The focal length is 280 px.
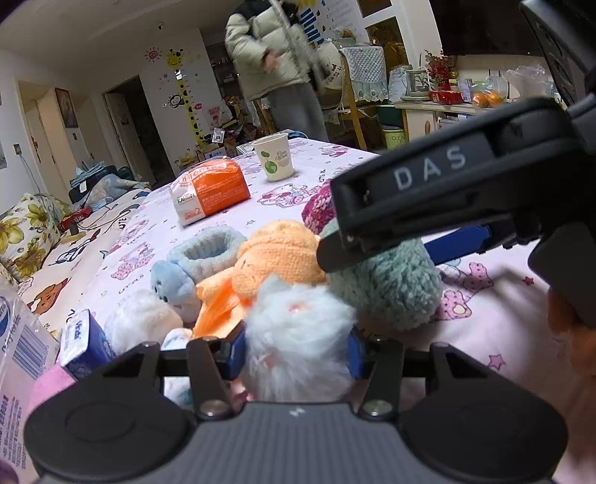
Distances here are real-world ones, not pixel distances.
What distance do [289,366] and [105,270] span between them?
40.8cm

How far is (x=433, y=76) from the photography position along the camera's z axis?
4.079 ft

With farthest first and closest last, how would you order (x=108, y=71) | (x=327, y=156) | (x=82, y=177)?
(x=108, y=71) → (x=82, y=177) → (x=327, y=156)

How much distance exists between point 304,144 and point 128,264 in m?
0.581

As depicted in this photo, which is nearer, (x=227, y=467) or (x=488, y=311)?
(x=227, y=467)

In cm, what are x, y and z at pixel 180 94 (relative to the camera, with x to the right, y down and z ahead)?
(-162.1, -234.5, 315.4)

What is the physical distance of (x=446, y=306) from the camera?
0.537ft

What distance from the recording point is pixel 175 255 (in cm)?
21.0

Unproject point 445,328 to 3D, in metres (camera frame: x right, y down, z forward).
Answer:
(0.091, 0.041, 0.150)

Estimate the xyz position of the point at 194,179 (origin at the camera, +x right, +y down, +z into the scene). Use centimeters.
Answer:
(-16.2, -13.1, 40.9)

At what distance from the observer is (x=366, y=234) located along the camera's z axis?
0.089m

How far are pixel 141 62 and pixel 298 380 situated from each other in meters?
4.408

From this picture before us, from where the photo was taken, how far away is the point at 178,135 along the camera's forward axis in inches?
134.19

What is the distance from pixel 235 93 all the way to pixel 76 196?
342.6 centimetres

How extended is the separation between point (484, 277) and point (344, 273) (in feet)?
0.395

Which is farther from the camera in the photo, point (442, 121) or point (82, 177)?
point (82, 177)

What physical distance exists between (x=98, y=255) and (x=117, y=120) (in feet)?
12.196

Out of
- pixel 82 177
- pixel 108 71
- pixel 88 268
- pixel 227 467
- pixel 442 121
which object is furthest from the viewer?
pixel 108 71

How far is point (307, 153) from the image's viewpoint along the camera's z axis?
2.066 feet

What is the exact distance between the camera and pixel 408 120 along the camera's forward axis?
57.57 inches

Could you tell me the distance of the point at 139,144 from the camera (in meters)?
3.724

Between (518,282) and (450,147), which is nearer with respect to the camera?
(450,147)

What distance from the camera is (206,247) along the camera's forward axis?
0.772 ft
